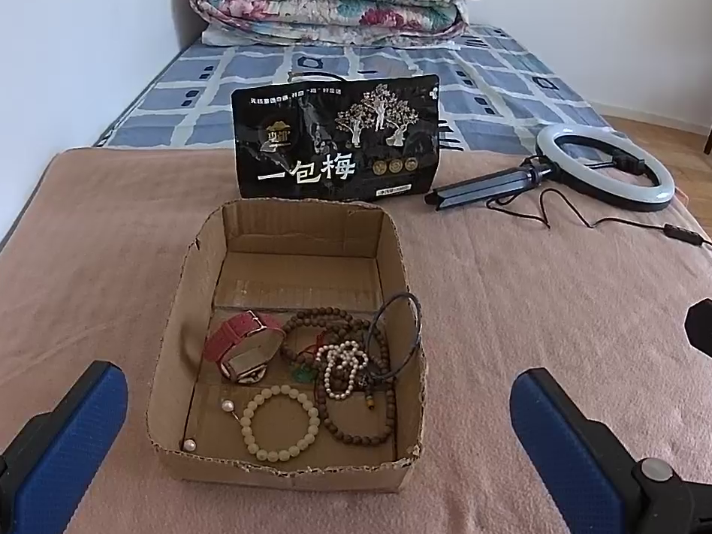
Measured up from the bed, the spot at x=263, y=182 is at 42 mm.
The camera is 315 mm above the bed.
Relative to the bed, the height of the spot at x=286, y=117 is 108 mm.
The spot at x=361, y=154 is 58 mm above the bed.
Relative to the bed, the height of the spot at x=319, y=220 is 42 mm.
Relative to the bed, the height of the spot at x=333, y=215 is 48 mm.
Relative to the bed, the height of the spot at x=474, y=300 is 0 mm.
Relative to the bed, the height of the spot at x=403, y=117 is 98 mm.
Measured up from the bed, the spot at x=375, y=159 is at 53 mm.
